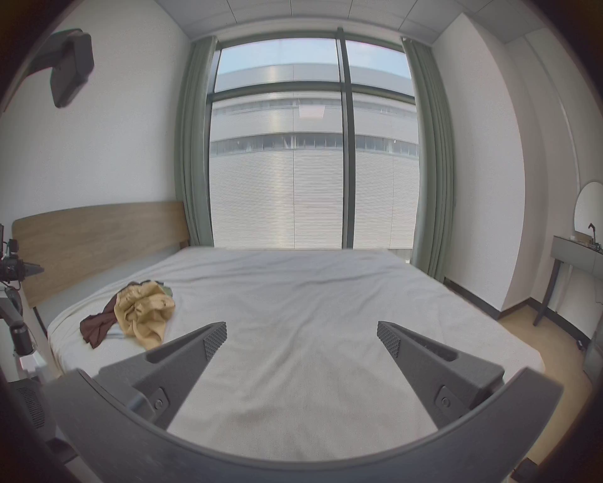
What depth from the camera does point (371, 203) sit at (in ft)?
4.756

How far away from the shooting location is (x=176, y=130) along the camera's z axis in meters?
1.201

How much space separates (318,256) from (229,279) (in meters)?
0.675

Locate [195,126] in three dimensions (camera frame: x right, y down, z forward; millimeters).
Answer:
(-1002, -1094, 1180)

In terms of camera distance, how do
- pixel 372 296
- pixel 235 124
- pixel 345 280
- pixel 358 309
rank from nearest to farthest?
1. pixel 358 309
2. pixel 372 296
3. pixel 345 280
4. pixel 235 124

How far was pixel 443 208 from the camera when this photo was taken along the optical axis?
1240 millimetres

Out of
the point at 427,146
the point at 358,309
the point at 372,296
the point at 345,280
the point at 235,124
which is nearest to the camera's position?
the point at 358,309

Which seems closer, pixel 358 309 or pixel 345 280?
pixel 358 309

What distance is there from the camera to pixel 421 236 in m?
1.344

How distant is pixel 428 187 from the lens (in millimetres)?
1236

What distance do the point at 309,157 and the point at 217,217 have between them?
3.591 feet

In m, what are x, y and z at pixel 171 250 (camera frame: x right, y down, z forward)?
(-1.200, 0.080, 1.263)

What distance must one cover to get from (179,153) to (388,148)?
2.056m

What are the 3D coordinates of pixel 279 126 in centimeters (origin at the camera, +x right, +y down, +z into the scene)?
(-20.6, -112.4, 138.7)

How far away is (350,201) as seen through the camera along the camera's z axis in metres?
1.440

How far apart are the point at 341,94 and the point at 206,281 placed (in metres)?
2.025

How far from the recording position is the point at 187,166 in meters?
1.277

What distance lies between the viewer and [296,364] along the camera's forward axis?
36.0 centimetres

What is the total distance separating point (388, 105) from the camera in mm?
1238

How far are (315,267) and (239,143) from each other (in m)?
1.395

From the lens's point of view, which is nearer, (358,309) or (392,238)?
(358,309)

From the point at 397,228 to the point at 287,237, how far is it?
1.101 metres

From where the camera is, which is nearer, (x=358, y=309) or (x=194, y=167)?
(x=358, y=309)
